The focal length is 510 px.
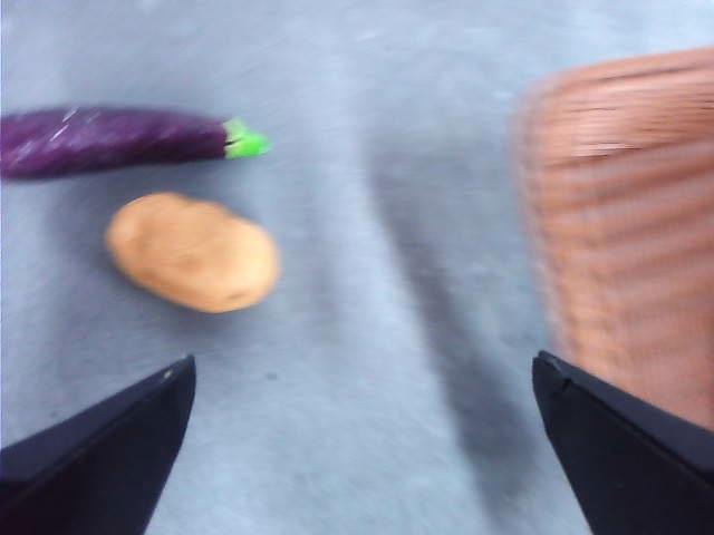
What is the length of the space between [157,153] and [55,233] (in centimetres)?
7.8

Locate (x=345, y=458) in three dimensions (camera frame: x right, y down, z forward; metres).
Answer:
(-0.013, 0.121, 0.324)

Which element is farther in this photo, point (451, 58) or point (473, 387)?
point (451, 58)

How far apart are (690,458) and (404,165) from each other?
378 mm

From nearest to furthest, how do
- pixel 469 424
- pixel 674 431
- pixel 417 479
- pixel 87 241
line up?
1. pixel 674 431
2. pixel 87 241
3. pixel 417 479
4. pixel 469 424

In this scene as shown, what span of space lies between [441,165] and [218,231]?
23.7 centimetres

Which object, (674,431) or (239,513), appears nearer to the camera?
(674,431)

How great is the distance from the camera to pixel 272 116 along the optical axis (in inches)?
15.94

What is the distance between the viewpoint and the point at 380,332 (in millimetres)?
369

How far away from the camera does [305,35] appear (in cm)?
45.4

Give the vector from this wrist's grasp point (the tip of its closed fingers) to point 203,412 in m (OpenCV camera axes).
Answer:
(-0.095, 0.058, 0.167)

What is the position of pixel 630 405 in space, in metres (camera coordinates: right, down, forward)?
(0.052, 0.027, 0.101)

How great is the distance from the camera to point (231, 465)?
0.964 feet

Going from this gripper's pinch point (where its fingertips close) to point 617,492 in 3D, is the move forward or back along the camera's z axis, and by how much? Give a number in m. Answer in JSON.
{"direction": "back", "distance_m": 0.037}

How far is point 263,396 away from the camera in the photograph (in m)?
0.318

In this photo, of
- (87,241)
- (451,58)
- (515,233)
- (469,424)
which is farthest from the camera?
(451,58)

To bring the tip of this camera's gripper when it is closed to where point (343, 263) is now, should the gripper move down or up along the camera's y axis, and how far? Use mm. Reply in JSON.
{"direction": "up", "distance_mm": 31}

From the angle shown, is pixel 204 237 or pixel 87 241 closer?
pixel 204 237

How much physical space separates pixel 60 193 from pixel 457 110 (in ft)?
1.137

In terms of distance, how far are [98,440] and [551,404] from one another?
95 mm

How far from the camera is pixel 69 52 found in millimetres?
356

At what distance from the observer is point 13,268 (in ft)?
0.953

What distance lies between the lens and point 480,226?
1.458 ft

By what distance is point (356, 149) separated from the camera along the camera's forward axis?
1.394ft

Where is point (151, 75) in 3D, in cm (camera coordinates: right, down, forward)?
(-15.8, -14.3, 37.5)

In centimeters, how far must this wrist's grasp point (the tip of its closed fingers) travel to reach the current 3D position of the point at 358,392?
22.0

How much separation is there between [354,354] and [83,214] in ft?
0.644
